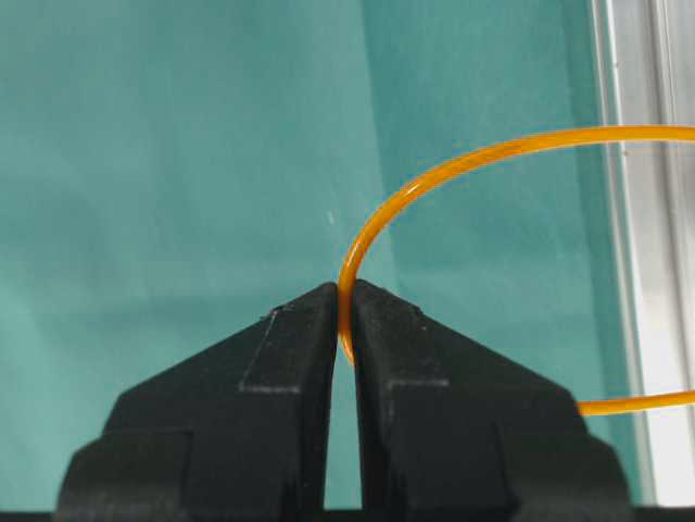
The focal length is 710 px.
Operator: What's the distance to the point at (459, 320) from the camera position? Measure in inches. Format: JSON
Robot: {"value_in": 11.3}
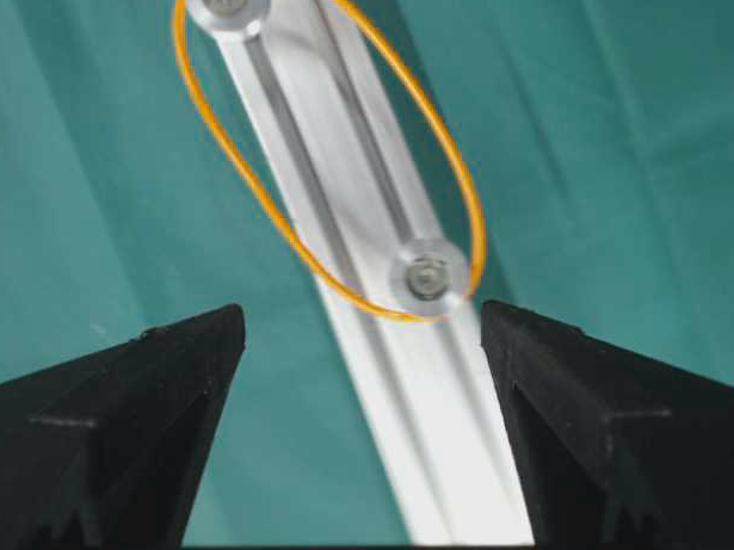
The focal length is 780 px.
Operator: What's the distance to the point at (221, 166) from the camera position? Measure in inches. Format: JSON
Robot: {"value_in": 14.2}
